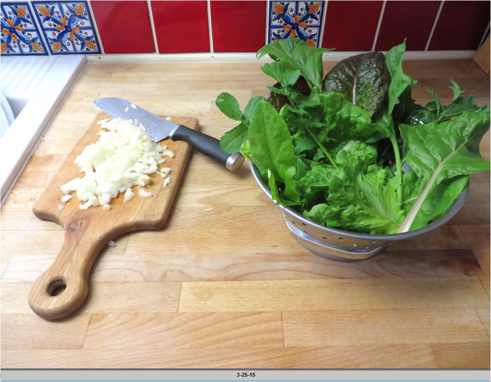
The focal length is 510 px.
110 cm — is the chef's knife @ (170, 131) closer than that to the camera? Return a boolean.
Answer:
true
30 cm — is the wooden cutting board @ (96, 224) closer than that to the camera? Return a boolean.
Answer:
false
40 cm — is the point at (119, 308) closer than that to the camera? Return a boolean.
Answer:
false
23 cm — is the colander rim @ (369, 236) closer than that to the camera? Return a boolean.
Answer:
false
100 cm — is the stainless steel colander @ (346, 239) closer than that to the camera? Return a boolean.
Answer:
true
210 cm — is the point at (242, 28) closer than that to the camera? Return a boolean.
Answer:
true
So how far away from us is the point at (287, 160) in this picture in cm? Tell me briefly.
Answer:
Looks like 60.9 cm.
